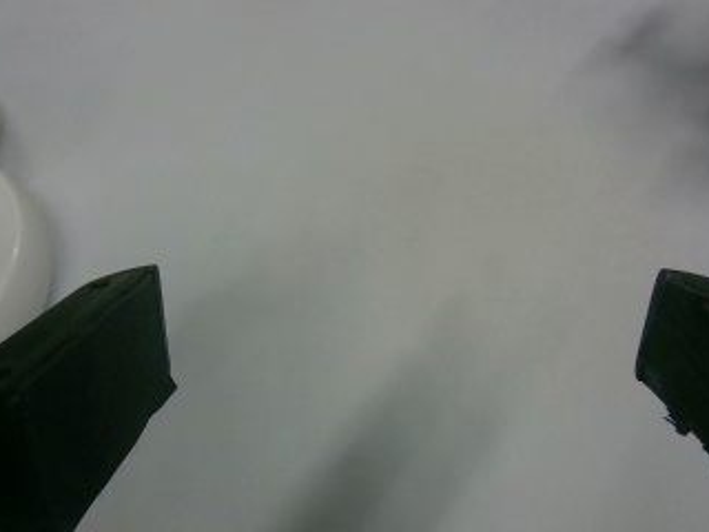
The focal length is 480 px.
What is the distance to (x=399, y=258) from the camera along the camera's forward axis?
21.3cm

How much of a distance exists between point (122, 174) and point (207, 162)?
0.04 metres

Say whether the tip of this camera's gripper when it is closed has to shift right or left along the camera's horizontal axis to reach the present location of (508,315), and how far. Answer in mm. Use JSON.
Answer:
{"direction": "right", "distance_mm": 55}

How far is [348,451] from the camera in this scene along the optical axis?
170 mm

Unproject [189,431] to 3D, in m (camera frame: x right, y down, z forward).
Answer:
(-0.058, 0.058, 0.168)

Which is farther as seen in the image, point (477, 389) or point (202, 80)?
point (202, 80)

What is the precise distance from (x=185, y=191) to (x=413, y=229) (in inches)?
4.17

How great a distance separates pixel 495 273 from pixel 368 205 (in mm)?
66

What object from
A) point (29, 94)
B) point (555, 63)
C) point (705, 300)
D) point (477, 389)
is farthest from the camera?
point (555, 63)

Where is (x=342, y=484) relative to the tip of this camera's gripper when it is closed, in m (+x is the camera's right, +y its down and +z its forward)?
(-0.014, 0.067, 0.051)

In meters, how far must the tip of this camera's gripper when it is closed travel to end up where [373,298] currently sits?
0.09

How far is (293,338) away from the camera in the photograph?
0.19m

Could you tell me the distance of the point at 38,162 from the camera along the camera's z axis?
8.66 inches

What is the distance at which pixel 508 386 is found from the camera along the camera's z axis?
0.617 ft

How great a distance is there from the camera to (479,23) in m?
0.31

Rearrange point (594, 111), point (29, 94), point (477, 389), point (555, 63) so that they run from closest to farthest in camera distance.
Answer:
point (477, 389)
point (29, 94)
point (594, 111)
point (555, 63)

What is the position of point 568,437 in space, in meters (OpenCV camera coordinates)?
(0.081, 0.065, 0.180)

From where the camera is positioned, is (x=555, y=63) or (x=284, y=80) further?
(x=555, y=63)

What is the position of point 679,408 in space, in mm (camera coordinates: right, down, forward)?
(54, 24, 79)

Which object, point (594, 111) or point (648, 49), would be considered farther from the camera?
point (648, 49)

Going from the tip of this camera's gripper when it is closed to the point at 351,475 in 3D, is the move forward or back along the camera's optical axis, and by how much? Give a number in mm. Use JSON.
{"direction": "forward", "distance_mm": 52}

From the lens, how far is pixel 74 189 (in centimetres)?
21.5

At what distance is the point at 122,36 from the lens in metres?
0.27

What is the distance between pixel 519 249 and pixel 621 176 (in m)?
0.08

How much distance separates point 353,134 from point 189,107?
0.281ft

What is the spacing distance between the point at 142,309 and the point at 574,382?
0.560 feet

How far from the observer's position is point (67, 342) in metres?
0.07
